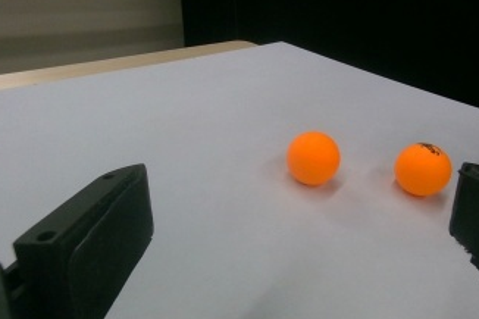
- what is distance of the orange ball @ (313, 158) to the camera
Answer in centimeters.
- 22.5 cm, roughly.
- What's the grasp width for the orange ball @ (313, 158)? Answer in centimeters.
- The orange ball @ (313, 158): about 3.8 cm.
